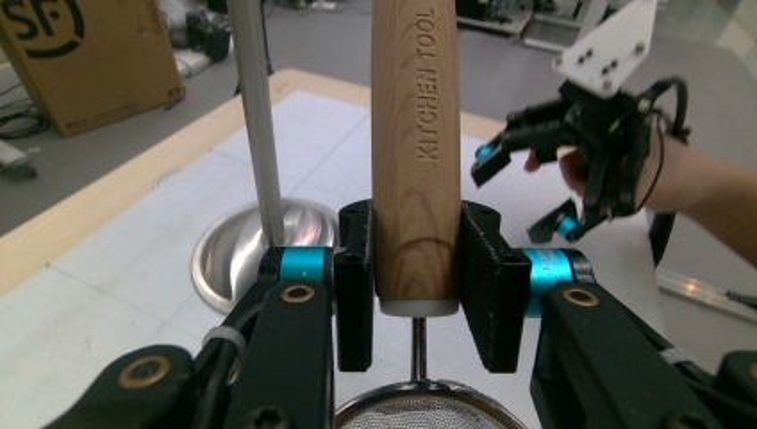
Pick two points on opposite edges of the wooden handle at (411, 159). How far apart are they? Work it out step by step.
Physical size ≈ 2.0 cm
Edges: (372, 159), (459, 159)
Apparent size = 459 - 372 = 87 px
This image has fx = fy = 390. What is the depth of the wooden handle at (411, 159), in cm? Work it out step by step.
Depth = focal length · physical size / apparent size = 390 · 2.0 / 87 = 9.0 cm
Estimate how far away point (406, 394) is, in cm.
8.4
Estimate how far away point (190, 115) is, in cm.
174.5
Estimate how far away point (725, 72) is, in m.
2.629
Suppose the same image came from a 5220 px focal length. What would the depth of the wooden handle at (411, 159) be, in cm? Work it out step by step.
Depth = focal length · physical size / apparent size = 5220 · 2.0 / 87 = 120.0 cm
